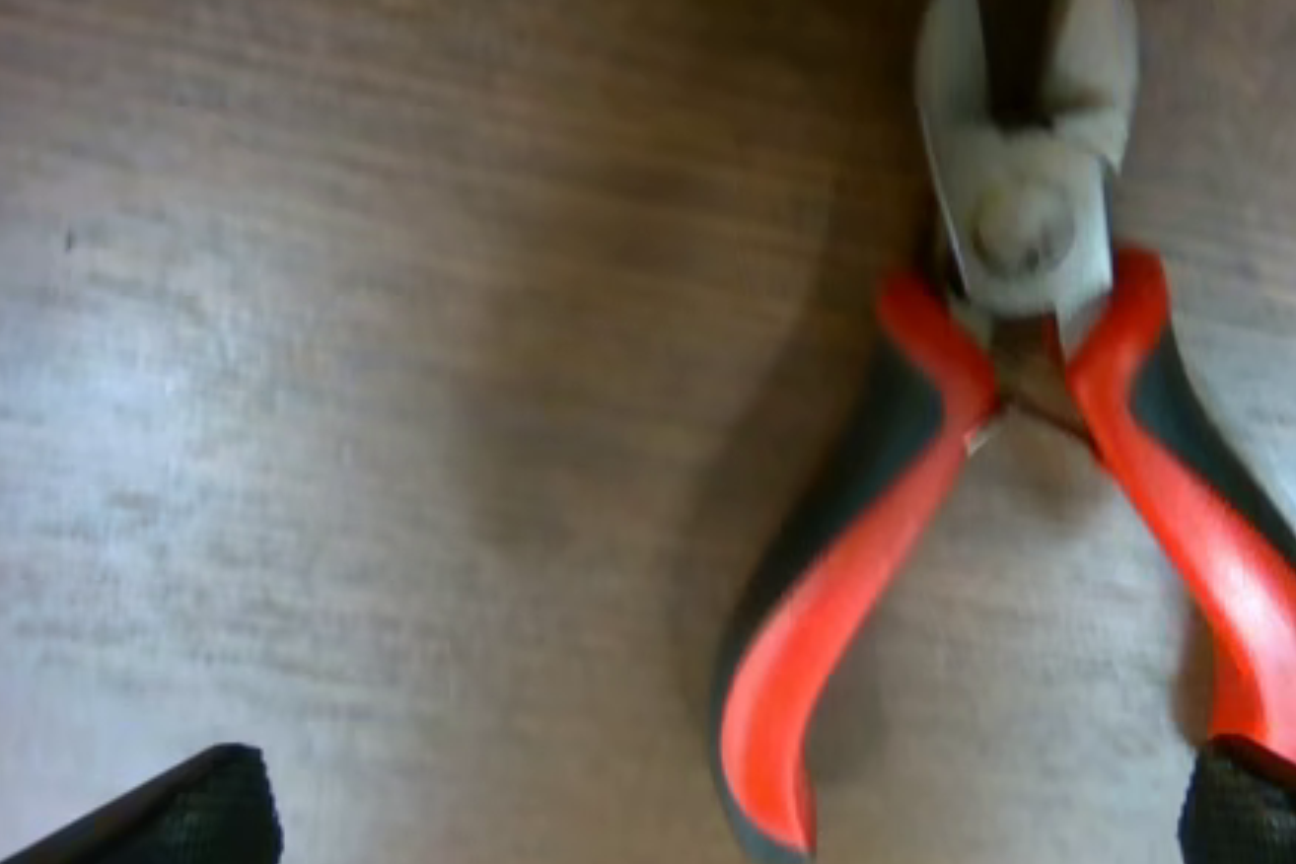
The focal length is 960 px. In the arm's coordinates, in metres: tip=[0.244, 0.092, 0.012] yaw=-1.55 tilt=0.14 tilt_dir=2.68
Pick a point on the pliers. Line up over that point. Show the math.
Pliers: pixel (1025, 36)
Spot straight below the gripper: (737, 697)
Gap right in the image ≈ 0.022 m
Gap up in the image ≈ 0.067 m
Image right, in the arm's axes = (cos(yaw), sin(yaw)) = (cos(-1.55), sin(-1.55)) = (0.021, -1.000)
Image up, in the arm's axes = (-sin(yaw), cos(yaw)) = (1.000, 0.021)
Move = gap right * image right + gap up * image up = 0.022 * (0.021, -1.000) + 0.067 * (1.000, 0.021) = (0.067, -0.021) m
Target = tip + move = (0.244, 0.092) + (0.067, -0.021) = (0.311, 0.071) m
Length of the move = sqrt(0.067^2 + (-0.021)^2) = 0.070 m
Lined up before the move (within 0.02 m)? 0.070 >= 0.02, so no
